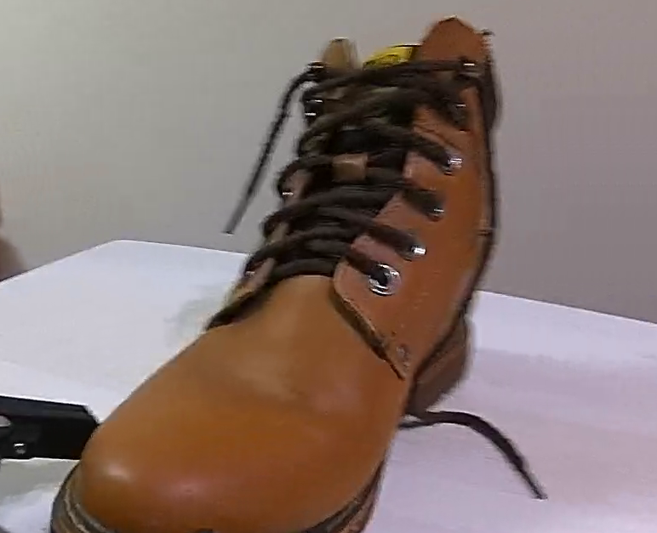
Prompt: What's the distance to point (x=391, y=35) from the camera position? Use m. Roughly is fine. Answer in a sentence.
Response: It's 1.8 m away.

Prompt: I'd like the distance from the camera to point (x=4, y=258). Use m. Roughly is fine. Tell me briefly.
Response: Maybe 2.4 m.

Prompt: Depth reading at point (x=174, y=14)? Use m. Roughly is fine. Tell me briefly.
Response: Roughly 1.9 m from the viewpoint.

